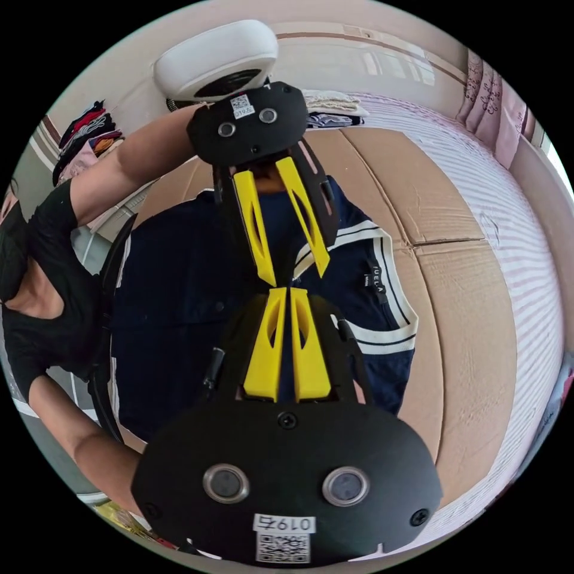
Does the surface at (396, 208) appear deeper in the image than the surface at (385, 297)? (yes/no)
=> Yes
What's the difference between how far the surface at (142, 238) is and how far the surface at (389, 198) is from the camera? Use millimeters.
=> 70 millimetres
Is the gap between the camera and the surface at (375, 210) smaller than 510 millimetres? (yes/no)
=> Yes
